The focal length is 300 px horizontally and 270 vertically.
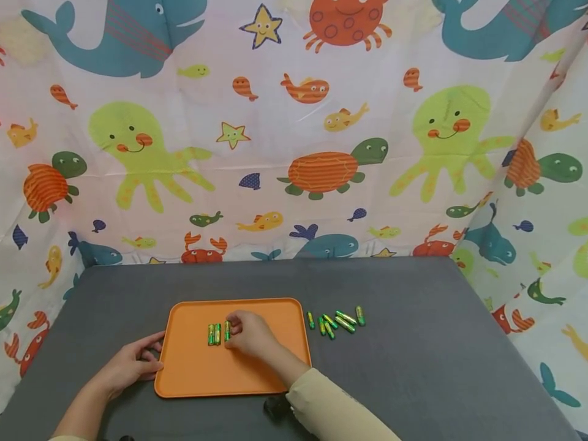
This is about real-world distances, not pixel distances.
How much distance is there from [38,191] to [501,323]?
1.06 metres

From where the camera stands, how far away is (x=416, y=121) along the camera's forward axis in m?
0.60

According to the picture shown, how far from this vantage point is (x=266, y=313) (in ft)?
2.23

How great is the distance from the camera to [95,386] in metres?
0.45

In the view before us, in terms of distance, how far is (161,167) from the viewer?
604 millimetres

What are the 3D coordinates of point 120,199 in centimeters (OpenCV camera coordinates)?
(-40.0, -5.5, 64.7)

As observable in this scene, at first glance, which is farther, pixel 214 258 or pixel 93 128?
pixel 214 258

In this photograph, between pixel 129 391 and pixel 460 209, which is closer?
pixel 129 391

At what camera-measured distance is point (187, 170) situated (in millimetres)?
617

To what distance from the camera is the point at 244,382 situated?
22.09 inches

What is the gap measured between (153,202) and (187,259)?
22.7cm

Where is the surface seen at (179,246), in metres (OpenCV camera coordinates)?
(-0.308, 0.079, 0.771)

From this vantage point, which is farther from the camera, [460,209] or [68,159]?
[460,209]

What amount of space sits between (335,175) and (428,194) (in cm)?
22.0

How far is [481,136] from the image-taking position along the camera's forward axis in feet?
2.08

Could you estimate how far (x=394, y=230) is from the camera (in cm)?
79.9

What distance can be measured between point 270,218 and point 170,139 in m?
0.30

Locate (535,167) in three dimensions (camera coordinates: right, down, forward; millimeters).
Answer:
(503, -123, 687)

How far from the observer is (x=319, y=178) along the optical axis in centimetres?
66.1

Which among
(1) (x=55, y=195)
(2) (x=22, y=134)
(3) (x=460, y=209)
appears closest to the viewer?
(2) (x=22, y=134)

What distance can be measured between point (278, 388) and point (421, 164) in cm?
57.4

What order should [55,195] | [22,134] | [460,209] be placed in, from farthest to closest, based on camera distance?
[460,209] > [55,195] > [22,134]

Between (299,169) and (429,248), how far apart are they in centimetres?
46.0
